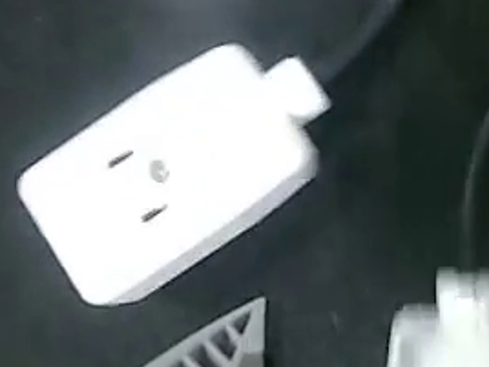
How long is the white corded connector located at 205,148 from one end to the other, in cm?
about 5.6 cm
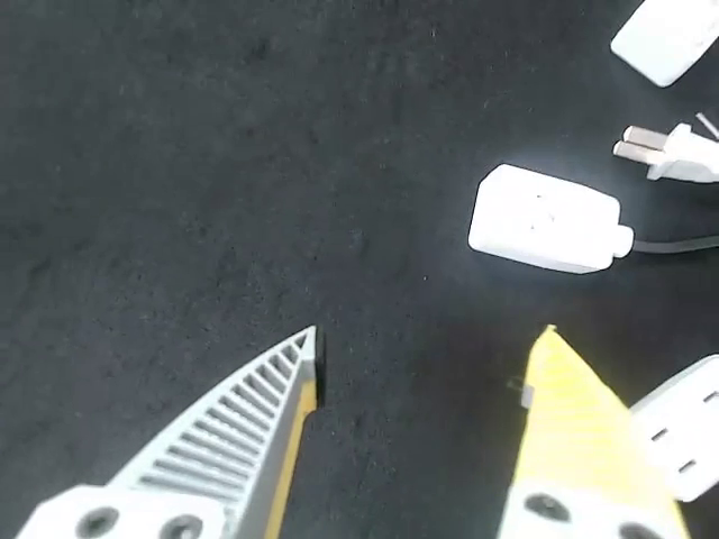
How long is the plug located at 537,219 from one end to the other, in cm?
about 5.7 cm
